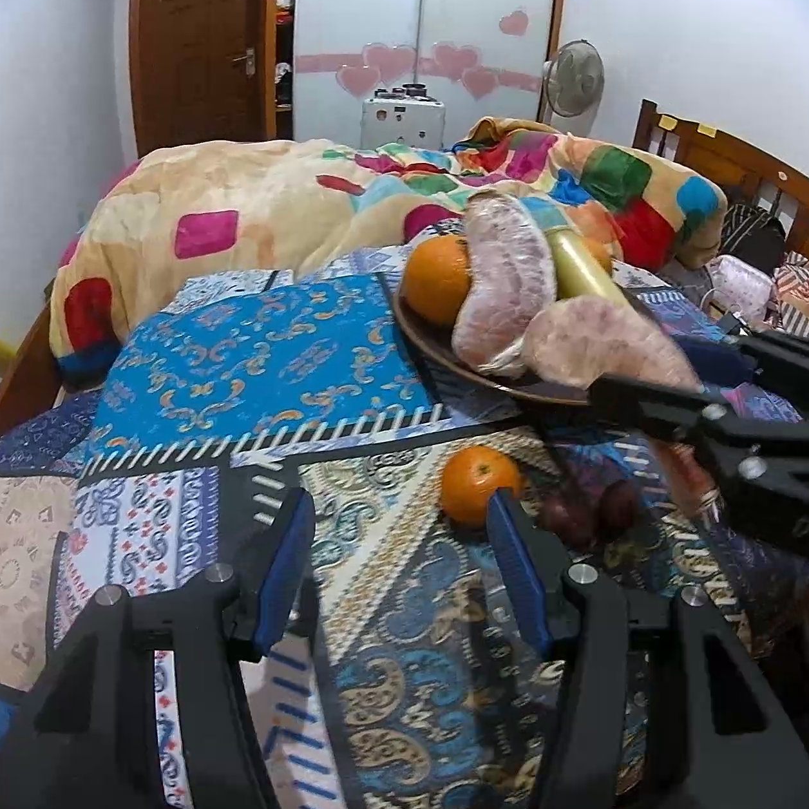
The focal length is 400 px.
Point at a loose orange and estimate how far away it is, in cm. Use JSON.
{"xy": [479, 487], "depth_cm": 14.4}
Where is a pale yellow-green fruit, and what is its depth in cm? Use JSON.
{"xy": [584, 274], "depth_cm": 20.7}
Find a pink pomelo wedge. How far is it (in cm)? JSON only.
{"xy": [504, 277], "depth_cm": 19.7}
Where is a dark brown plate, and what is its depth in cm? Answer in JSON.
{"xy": [466, 361], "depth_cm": 19.7}
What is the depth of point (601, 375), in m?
0.13
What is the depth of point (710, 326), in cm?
29.4
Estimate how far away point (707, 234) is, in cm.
58.4
